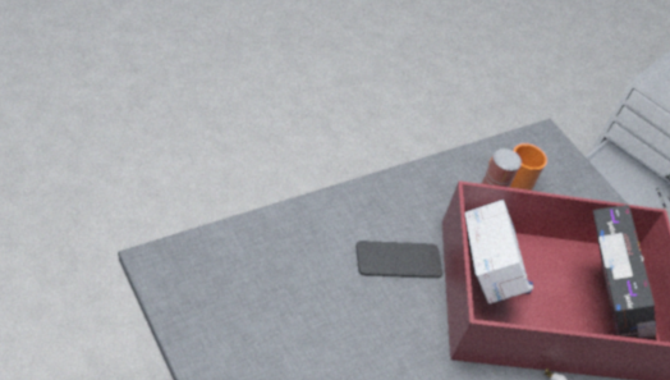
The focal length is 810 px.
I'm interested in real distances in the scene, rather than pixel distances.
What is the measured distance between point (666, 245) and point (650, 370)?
9.62 inches

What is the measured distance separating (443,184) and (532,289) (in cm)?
28.1

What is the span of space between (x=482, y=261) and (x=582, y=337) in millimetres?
201

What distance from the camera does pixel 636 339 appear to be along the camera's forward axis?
128.4 centimetres

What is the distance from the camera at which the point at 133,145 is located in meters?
2.78

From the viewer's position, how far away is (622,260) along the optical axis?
133.0cm

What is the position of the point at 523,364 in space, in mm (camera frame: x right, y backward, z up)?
(318, -1346, -293)

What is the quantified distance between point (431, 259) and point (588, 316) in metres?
0.30

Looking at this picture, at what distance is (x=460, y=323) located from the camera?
1309mm

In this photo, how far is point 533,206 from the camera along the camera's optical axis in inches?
58.69

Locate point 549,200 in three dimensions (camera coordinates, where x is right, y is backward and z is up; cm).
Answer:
(39.4, -147.6, -1.9)

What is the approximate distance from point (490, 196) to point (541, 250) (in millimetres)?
162

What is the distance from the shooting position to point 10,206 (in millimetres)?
2533

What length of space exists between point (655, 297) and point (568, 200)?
24.3 cm

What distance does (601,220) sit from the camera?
139.4 centimetres

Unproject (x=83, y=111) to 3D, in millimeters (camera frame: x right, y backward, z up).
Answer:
(-873, -2844, 271)

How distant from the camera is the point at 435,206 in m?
1.57

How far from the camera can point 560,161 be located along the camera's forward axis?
67.27 inches
